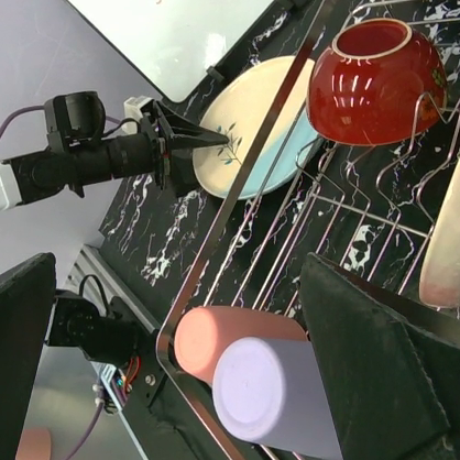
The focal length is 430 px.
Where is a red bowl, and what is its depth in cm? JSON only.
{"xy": [370, 78], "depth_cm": 32.8}
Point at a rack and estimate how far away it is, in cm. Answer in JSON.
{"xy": [365, 205], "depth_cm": 42.0}
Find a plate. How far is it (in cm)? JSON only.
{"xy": [238, 109], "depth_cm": 60.9}
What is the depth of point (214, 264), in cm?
56.3
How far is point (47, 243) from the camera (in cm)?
85.8
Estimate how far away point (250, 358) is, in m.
0.27
